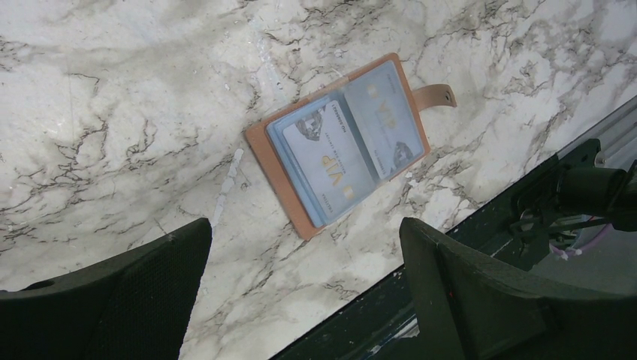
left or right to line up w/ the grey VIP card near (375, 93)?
Right
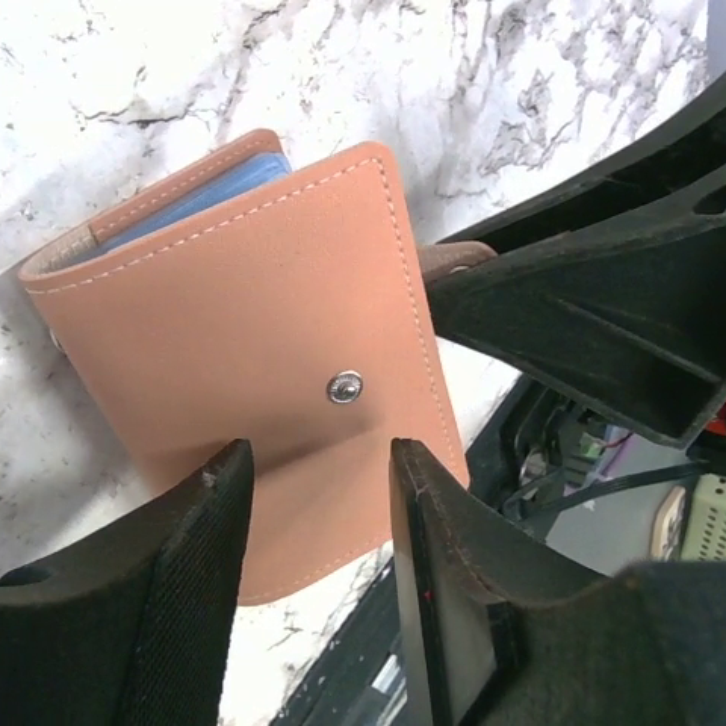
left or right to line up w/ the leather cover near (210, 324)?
Left
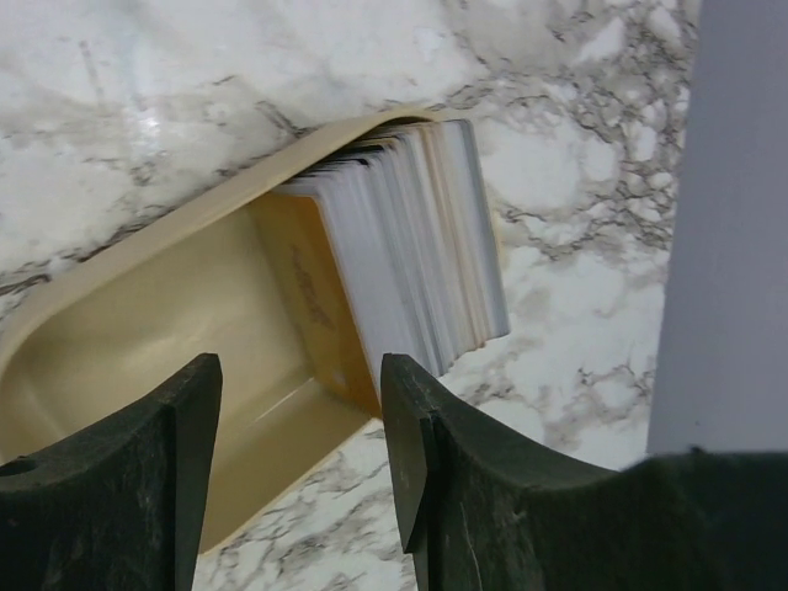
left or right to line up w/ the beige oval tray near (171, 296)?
Left
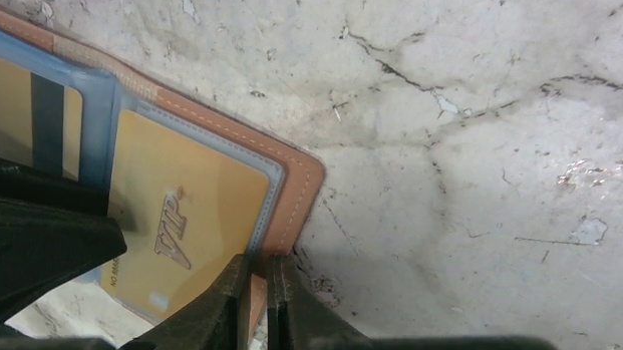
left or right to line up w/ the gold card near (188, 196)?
Left
